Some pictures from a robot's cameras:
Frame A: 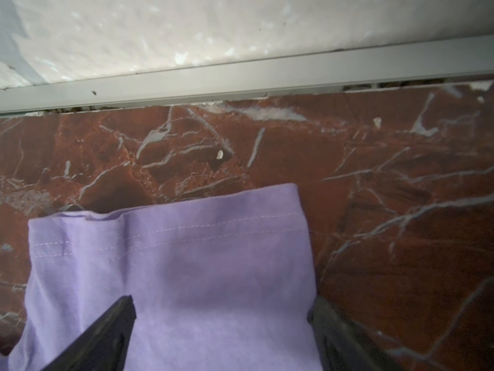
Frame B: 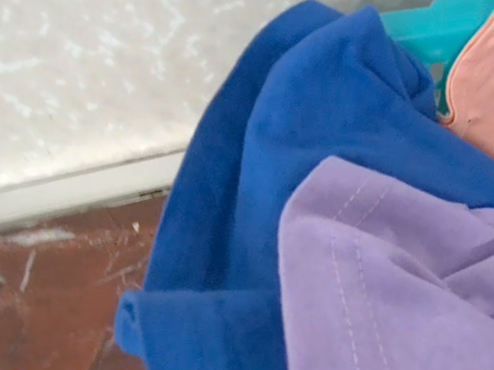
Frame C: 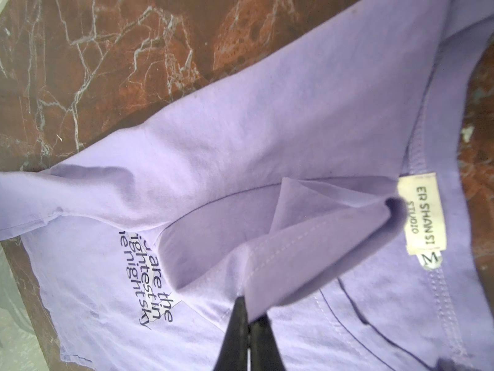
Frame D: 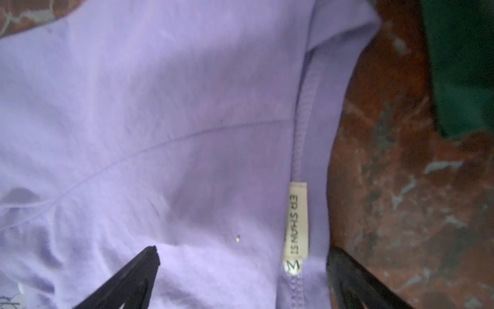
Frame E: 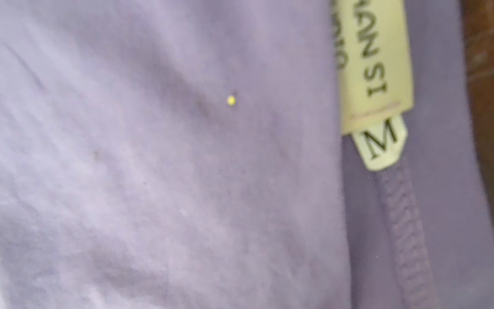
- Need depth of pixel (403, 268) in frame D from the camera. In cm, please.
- Approximately 9.2 cm.
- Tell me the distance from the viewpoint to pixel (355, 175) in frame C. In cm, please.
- Approximately 12.1 cm.
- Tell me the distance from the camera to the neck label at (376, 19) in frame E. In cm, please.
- Approximately 6.3 cm.
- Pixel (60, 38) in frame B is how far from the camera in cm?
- Approximately 27.3 cm.
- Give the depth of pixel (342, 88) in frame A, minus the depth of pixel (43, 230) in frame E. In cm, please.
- 4.1 cm.
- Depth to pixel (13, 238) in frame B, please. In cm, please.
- Approximately 31.7 cm.
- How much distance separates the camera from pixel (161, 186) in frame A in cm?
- Approximately 11.7 cm.
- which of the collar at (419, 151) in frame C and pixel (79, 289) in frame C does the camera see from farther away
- Pixel (79, 289) in frame C.
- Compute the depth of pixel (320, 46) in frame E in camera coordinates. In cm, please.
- Approximately 6.5 cm.
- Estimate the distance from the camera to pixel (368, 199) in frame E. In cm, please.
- Approximately 7.1 cm.
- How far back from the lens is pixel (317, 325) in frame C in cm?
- Approximately 15.3 cm.
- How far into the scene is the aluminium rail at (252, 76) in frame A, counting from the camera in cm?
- Approximately 14.1 cm.
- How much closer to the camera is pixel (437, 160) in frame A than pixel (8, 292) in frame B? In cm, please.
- 19.5 cm.
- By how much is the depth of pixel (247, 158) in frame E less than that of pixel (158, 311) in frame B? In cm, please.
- 3.8 cm.
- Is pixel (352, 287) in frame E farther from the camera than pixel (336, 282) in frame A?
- No.
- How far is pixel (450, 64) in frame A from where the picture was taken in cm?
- Approximately 12.9 cm.
